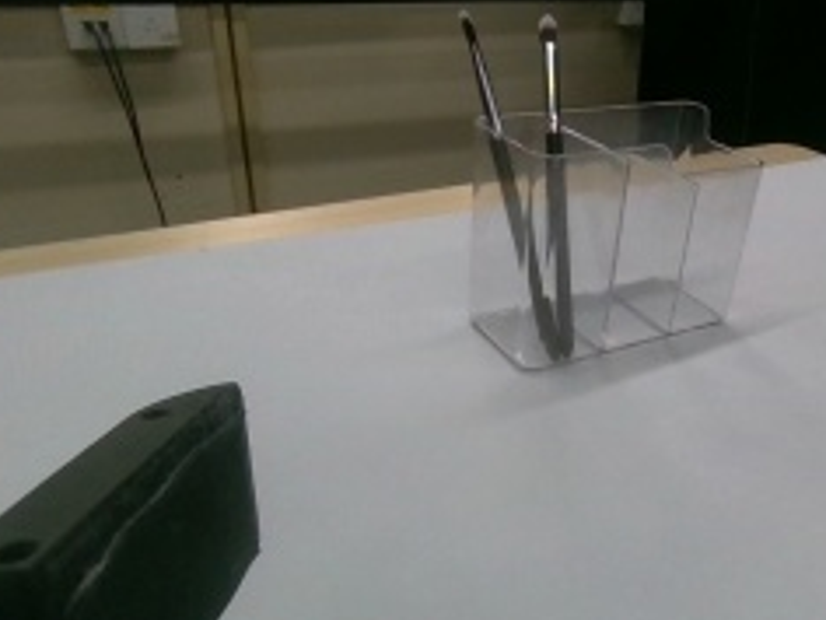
(1) the depth at the organizer? No need to be exact.
Solution: 32 cm.
(2) Width across the organizer, please. No need to be exact.
Solution: 13 cm.
